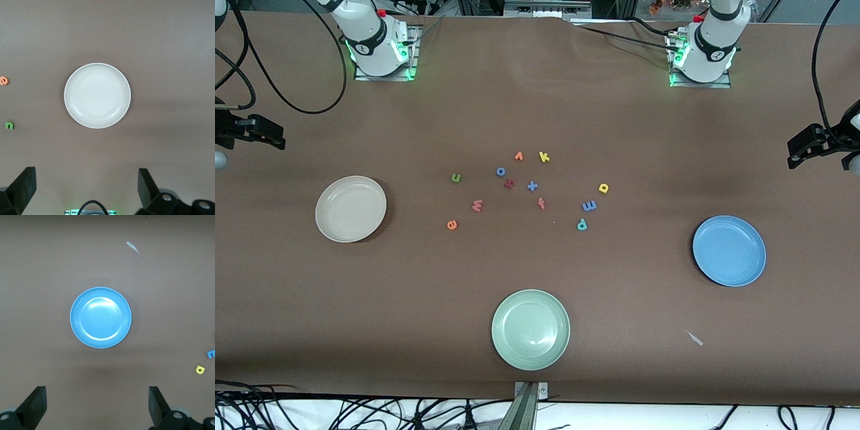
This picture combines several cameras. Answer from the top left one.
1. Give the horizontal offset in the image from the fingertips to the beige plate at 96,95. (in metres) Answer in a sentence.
My estimate is 0.005 meters right.
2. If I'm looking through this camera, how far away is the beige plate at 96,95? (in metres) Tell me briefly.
Around 0.537 meters.
